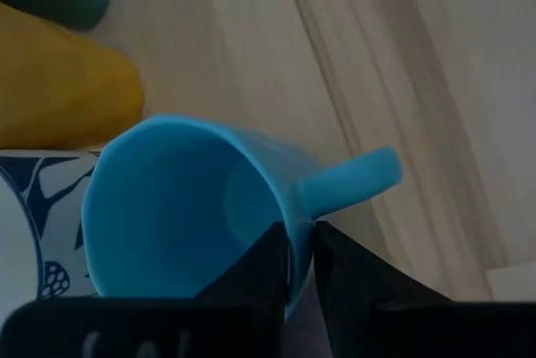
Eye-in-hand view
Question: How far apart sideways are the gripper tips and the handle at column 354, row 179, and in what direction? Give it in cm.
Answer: right: 1.5 centimetres

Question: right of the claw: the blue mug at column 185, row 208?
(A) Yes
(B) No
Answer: (B) No

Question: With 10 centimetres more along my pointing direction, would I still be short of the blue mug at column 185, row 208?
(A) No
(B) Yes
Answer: (A) No

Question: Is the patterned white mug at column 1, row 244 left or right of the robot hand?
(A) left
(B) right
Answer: (A) left

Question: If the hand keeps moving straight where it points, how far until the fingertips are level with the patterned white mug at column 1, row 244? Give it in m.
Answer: 0.019 metres

